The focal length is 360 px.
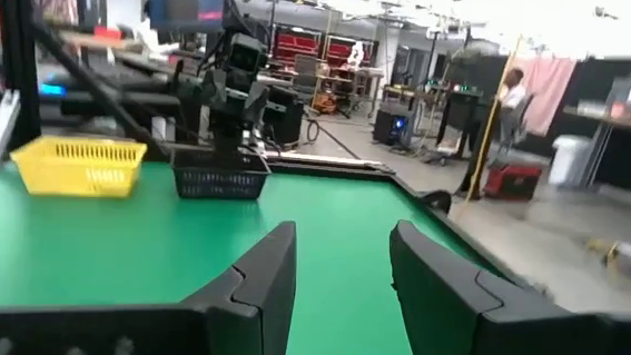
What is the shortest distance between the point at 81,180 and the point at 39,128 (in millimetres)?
188

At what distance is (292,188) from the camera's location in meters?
0.783

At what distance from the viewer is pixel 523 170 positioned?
11.503 ft

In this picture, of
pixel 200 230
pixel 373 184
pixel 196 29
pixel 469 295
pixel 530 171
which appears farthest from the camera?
pixel 530 171

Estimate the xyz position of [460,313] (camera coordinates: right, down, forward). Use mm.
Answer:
(26, 25, 66)

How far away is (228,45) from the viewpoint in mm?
606

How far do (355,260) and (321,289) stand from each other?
0.102m

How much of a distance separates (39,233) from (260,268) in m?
0.542

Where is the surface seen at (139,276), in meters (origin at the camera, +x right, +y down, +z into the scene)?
(-0.211, 0.119, 0.430)

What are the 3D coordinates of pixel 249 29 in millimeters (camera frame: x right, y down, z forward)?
(-110, -249, 603)

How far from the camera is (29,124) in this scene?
0.639 m

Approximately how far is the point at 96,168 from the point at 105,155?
0.082 meters

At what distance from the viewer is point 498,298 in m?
0.062

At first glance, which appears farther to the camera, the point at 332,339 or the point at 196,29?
the point at 196,29

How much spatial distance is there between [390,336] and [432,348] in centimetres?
36.2

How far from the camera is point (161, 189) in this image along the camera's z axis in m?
0.667

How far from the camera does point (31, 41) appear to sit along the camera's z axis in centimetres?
59.8

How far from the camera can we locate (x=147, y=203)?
61.1 cm

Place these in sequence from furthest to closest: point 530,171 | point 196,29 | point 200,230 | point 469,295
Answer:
point 530,171 > point 196,29 > point 200,230 > point 469,295

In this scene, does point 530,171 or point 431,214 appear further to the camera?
point 530,171

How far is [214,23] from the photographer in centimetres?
115.8

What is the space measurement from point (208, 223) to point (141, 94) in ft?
2.693

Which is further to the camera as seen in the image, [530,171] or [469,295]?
[530,171]
